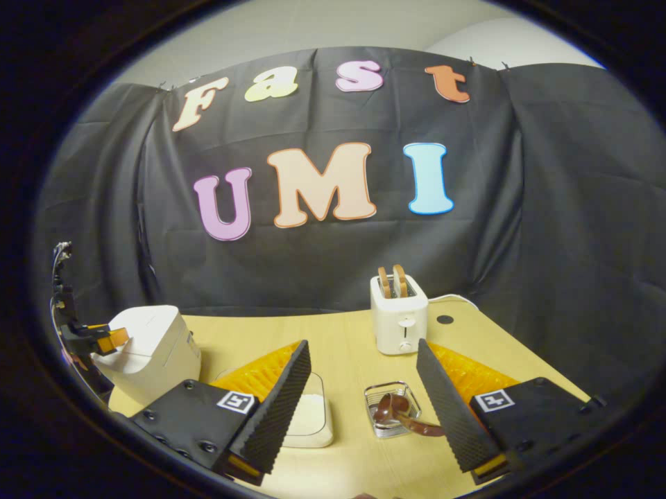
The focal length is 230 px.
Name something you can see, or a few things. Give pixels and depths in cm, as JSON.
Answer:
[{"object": "matt wooden table", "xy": [339, 339], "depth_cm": 58.7}]

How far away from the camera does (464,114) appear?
64.4cm

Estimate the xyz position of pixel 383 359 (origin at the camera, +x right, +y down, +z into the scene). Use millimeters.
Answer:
(115, 309, 477)

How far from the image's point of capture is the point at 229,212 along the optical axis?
796 mm

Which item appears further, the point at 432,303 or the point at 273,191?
the point at 273,191

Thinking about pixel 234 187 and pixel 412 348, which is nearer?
pixel 412 348

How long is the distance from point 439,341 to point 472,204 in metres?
0.570

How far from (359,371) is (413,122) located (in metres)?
0.951

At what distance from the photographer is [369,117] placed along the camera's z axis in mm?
697

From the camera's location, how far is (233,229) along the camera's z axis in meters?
0.808

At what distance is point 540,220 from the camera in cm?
58.1

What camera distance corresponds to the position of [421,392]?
34.4cm

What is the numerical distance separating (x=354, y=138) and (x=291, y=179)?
0.928 feet

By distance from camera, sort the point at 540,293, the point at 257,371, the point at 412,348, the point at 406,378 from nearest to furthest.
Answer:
1. the point at 257,371
2. the point at 406,378
3. the point at 412,348
4. the point at 540,293

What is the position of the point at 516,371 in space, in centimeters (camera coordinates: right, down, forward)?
(41.1, 32.5, 30.4)

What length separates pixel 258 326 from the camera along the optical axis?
69.3cm

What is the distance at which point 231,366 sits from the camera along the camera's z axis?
48.1 centimetres

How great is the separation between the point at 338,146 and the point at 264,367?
2.619 ft
